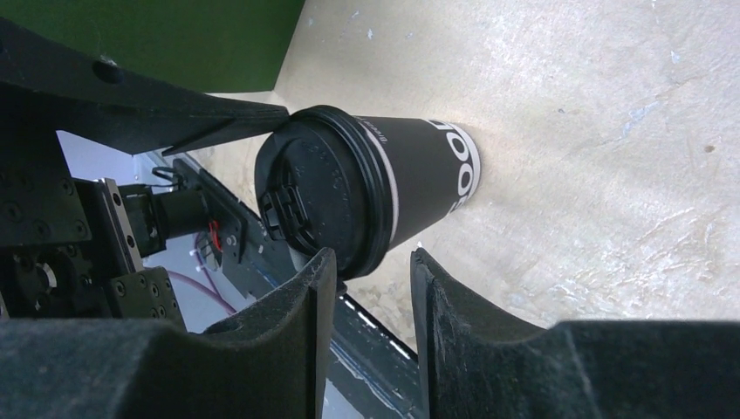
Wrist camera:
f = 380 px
[request] How far does the camera sit from the spot at pixel (318, 329)? (in cm)
[reply] Approximately 9.7 centimeters.
[request] How far does the camera sit from the spot at pixel (452, 291)? (in cm)
[reply] Approximately 9.8 centimeters.
[request] How far does the camera sit from the takeout coffee at (410, 183)? (in cm)
[reply] Approximately 18.0 centimeters.
[request] How far does the camera sit from the spot at pixel (631, 274)? (in cm)
[reply] Approximately 20.5 centimeters.
[request] How far does the camera sit from the spot at pixel (90, 185)? (in cm)
[reply] Approximately 16.6 centimeters.
